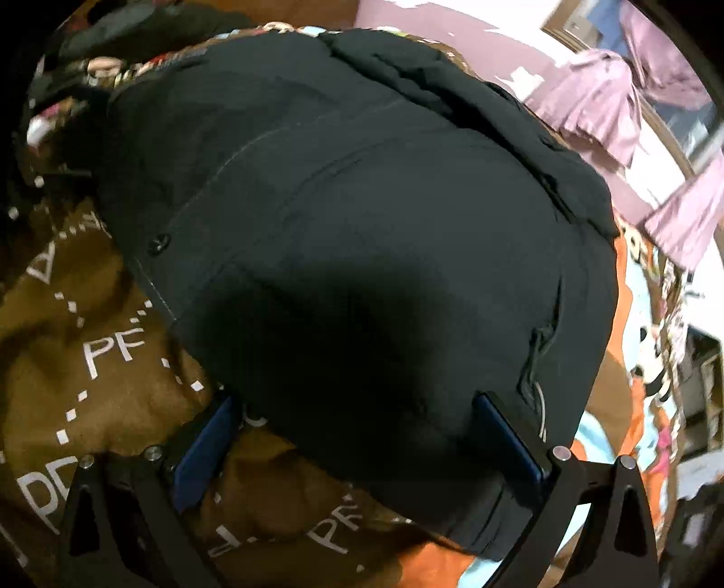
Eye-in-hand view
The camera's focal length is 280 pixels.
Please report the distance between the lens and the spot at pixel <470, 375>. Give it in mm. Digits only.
115
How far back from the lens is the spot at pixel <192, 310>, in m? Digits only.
0.099
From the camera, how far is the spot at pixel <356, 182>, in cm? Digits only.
13.4
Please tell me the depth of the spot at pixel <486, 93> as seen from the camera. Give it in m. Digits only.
0.201
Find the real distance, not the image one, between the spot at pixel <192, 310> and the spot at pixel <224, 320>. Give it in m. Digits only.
0.015
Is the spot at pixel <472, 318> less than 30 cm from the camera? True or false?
True.
